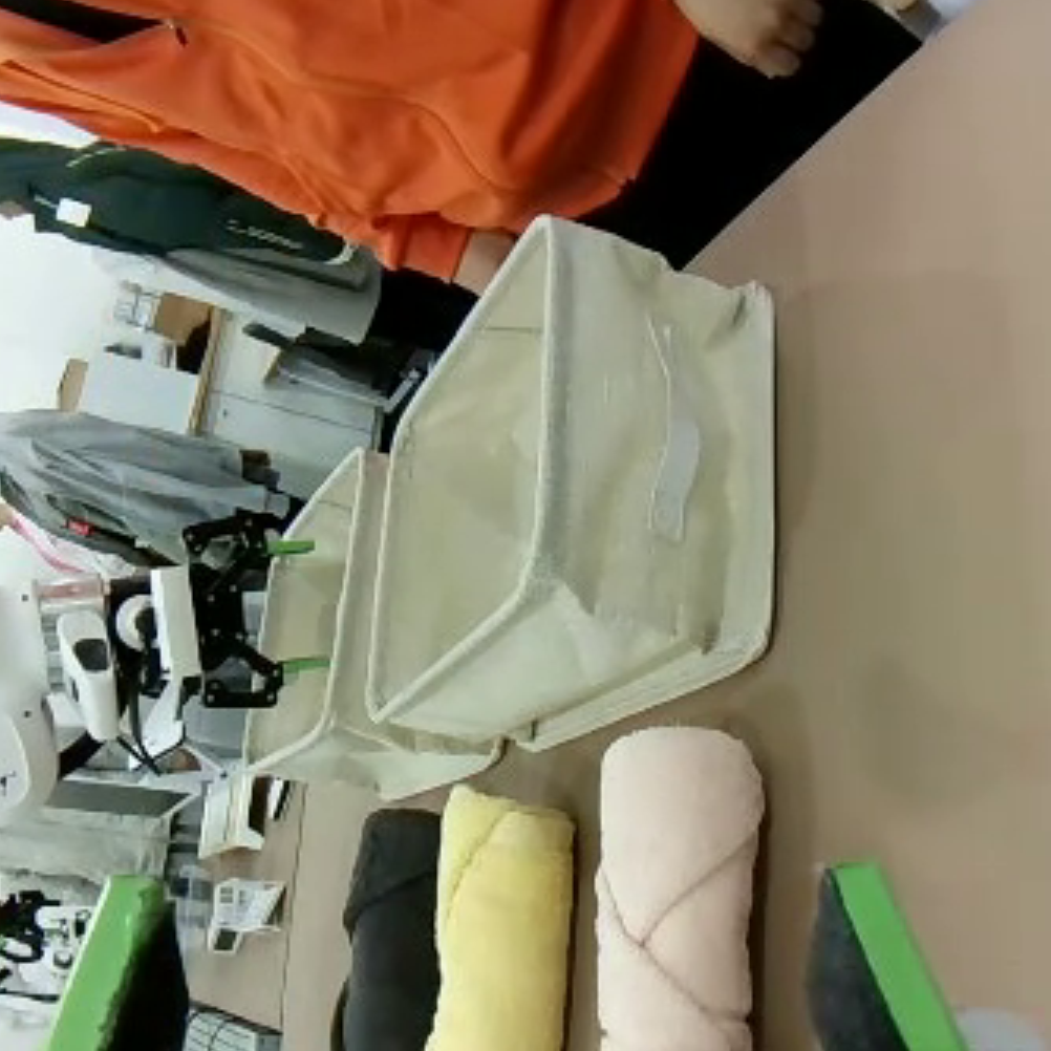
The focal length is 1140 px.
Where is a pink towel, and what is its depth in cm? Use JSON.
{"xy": [674, 973], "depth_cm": 45.8}
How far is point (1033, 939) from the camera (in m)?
0.353
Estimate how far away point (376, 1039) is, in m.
0.734
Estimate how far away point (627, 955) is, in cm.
47.3
